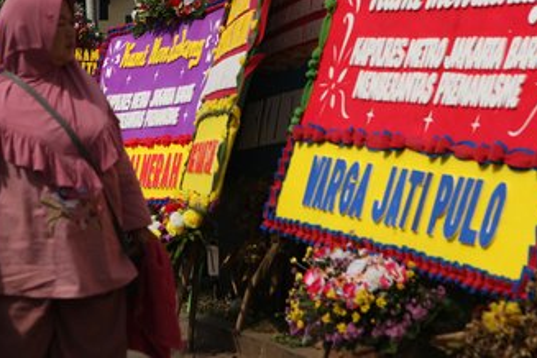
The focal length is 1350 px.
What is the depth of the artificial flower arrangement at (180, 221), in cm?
772.3
